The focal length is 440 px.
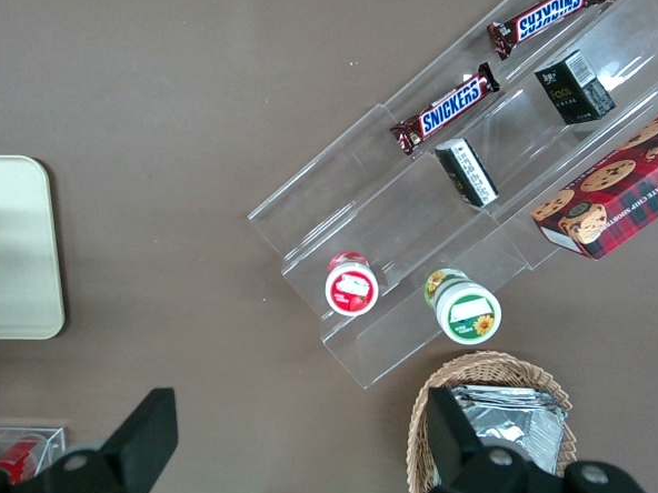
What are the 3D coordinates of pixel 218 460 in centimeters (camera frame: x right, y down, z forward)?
(-16.6, 32.1, 67.1)

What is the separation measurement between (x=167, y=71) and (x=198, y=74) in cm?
3.9

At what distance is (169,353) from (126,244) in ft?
0.55

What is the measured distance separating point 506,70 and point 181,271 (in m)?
0.50

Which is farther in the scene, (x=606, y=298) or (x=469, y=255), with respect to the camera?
(x=606, y=298)

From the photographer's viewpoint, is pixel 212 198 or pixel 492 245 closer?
pixel 492 245

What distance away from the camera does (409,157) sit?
57.5cm

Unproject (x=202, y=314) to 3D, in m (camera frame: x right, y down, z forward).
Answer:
(-0.178, 0.097, 0.627)

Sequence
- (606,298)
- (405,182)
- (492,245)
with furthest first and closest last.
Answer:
(606,298), (405,182), (492,245)

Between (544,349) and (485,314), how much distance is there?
1.123ft

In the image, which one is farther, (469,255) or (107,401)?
(107,401)

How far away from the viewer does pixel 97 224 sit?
599 mm

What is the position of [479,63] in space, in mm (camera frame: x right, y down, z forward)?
(187, -227, 545)

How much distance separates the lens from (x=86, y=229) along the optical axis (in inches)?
23.65

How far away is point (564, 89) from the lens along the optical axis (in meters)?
0.44

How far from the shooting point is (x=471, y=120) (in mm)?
560

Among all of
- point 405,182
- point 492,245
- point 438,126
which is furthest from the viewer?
point 405,182

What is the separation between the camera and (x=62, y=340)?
638 millimetres

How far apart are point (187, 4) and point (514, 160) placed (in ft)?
1.50

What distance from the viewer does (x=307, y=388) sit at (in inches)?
25.60

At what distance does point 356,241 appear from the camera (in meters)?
0.60

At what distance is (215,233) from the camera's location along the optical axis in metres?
0.60

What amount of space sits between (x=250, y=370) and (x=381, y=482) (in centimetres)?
26.7
